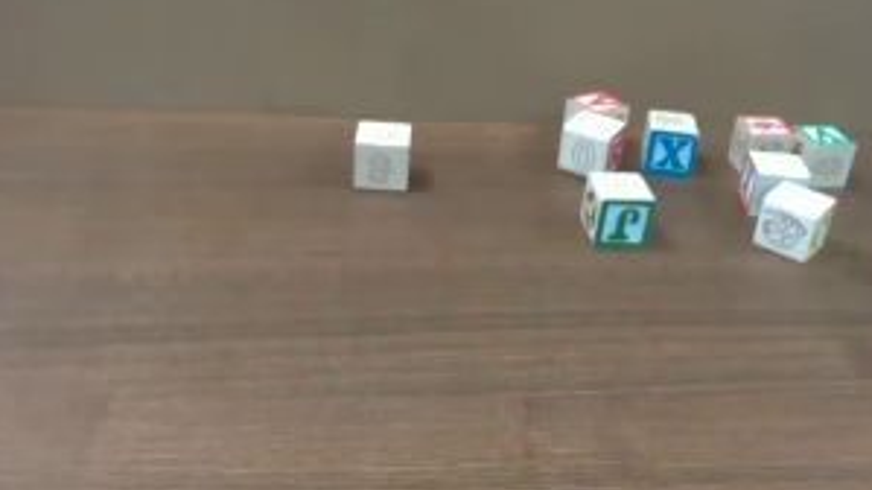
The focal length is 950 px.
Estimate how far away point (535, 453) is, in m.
0.365
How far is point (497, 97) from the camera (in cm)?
63.5
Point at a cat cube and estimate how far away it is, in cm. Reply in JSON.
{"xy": [619, 202], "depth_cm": 49.8}
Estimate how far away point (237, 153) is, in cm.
56.8
